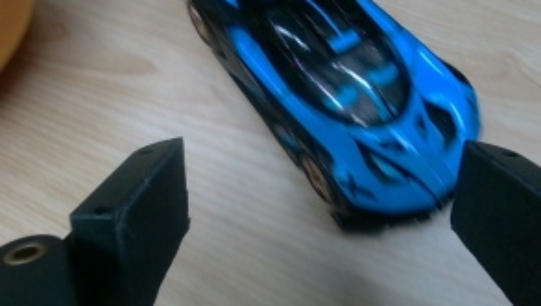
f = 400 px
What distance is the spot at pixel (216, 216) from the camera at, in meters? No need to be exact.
0.15 meters
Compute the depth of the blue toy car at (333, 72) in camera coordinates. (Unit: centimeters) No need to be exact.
14 centimeters
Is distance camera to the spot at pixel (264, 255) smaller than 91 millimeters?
No
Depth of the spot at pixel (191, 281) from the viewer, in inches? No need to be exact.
5 inches
